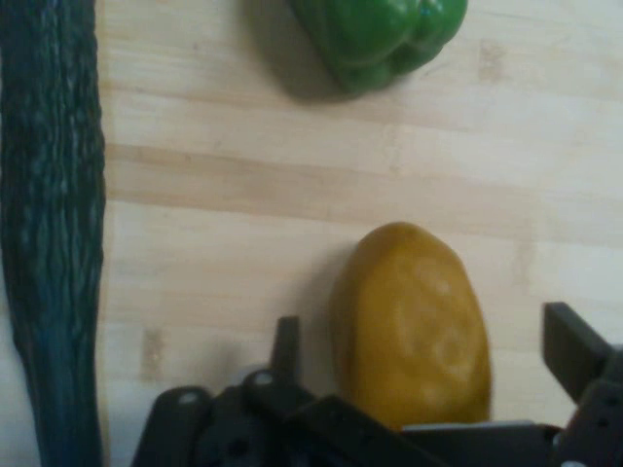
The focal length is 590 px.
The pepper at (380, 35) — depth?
18.4cm, roughly.
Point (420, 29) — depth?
19.2cm, roughly.
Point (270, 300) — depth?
21.1cm, roughly.
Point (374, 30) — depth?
18.3cm, roughly.
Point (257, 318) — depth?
20.9cm, roughly.
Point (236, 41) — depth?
22.0cm, roughly.
